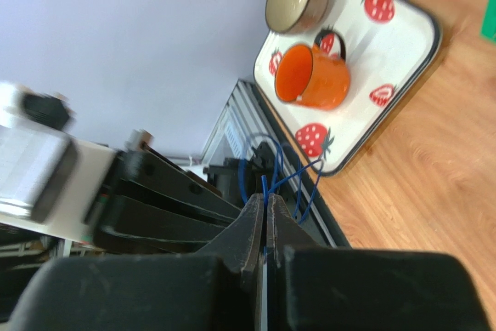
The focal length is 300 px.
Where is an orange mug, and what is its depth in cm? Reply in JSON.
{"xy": [312, 76], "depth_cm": 40.7}
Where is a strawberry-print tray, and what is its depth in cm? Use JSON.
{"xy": [378, 32], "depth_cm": 42.3}
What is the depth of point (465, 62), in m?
0.33
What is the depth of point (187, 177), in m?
0.20
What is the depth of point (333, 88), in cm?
44.0
